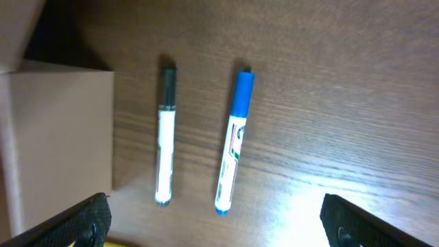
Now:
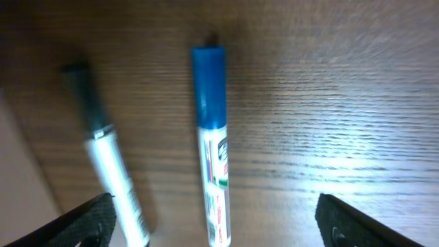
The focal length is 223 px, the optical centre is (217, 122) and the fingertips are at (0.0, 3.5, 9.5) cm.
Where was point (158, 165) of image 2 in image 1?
[195, 140]
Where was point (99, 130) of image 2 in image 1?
[169, 107]
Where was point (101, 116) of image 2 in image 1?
[173, 99]
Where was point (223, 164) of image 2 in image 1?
[240, 143]
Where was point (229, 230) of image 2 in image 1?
[231, 197]
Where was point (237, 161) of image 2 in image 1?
[247, 146]
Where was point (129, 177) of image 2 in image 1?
[174, 144]
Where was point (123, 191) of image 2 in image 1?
[168, 150]
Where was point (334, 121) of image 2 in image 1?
[310, 130]
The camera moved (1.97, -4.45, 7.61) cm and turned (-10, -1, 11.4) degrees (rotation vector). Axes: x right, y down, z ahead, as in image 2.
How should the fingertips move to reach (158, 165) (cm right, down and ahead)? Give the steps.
In image 1: (195, 140)
Lens distortion: small
With the camera's turn undone = (195, 140) rotated by (10, 1, -11.4) degrees = (199, 105)
Shift in y = 105 - 165 = -60 px
Pixels from centre = 105 - 122 = -17 px
Depth = (focal length * move down - pixels from centre * move ahead) / shift = (223 * (-4.45) - (-17) * 7.61) / (-60) = (-992.35 - (-129.37)) / (-60) = -862.98 / (-60) = 14.4 cm
Right of the camera = (x - centre x) * depth / focal length = (158 - 217) * 14.4 / 223 = -3.8 cm
Down from the camera = (y - centre y) * depth / focal length = (165 - 122) * 14.4 / 223 = 2.8 cm
Offset = (right, down, depth) - fingertips = (-3.8, 2.8, 14.4) - (0.0, 3.5, 9.5) = (-3.8, -0.7, 4.9) cm
If I closed now, would that point be between the fingertips? no
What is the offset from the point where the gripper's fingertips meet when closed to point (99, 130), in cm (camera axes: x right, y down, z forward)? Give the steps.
In image 1: (169, 107)
Lens distortion: small
With the camera's turn undone = (169, 107) rotated by (10, 1, -11.4) degrees = (166, 77)
Shift in x = 166 - 99 = 67 px
Pixels from centre = 166 - 217 = -51 px
Depth = (focal length * move right - pixels from centre * move ahead) / shift = (223 * 1.97 - (-51) * 7.61) / 67 = (439.31 - (-388.11)) / 67 = 827.42 / 67 = 12.3 cm
Right of the camera = (x - centre x) * depth / focal length = (99 - 217) * 12.3 / 223 = -6.5 cm
Down from the camera = (y - centre y) * depth / focal length = (130 - 122) * 12.3 / 223 = 0.4 cm
Offset = (right, down, depth) - fingertips = (-6.5, 0.4, 12.3) - (0.0, 3.5, 9.5) = (-6.5, -3.1, 2.8) cm
If I closed now, would that point be between the fingertips? no
